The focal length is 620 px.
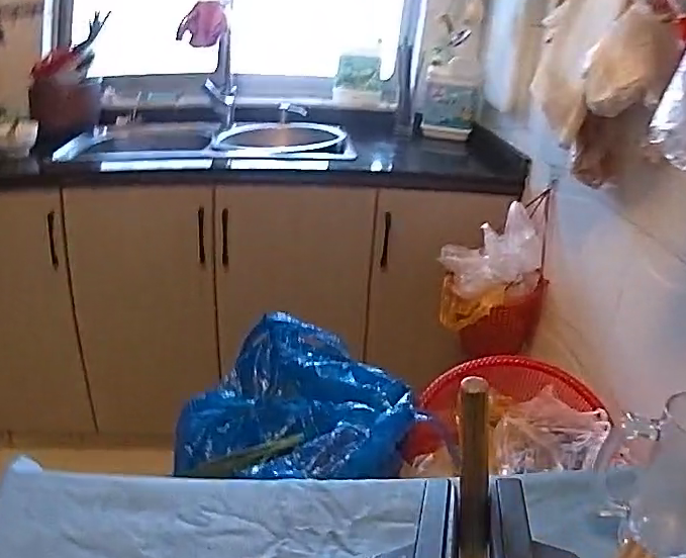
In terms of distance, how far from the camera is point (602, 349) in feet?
3.289

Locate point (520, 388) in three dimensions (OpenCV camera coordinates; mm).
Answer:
(291, 180, 982)

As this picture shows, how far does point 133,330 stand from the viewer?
147.0 centimetres

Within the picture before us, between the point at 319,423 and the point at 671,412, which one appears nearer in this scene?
the point at 671,412

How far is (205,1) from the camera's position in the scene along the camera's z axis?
4.931ft

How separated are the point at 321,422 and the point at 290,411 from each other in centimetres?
12.2

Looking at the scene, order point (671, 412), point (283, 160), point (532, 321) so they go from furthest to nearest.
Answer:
point (283, 160), point (532, 321), point (671, 412)

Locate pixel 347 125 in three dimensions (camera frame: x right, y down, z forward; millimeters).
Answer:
(2, -450, 1801)

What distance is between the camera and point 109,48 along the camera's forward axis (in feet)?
5.861

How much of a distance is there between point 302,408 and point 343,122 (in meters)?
1.125

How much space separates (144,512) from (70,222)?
1.010 metres

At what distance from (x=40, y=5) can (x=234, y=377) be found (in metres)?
1.437

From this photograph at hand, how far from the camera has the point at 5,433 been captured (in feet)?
5.157

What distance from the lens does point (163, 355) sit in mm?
1501

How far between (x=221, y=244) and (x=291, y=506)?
94.3 cm

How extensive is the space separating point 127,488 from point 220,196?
2.980 ft

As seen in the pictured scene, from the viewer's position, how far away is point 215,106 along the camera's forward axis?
5.545ft

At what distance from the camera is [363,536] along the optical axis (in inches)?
19.99

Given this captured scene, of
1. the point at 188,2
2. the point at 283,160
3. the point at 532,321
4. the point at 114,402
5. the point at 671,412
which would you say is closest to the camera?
the point at 671,412

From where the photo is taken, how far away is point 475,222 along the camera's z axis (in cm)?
143.4

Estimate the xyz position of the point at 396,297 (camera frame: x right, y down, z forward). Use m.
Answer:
(0.129, 0.045, 1.494)

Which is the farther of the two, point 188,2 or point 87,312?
point 188,2

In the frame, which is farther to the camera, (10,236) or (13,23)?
(13,23)
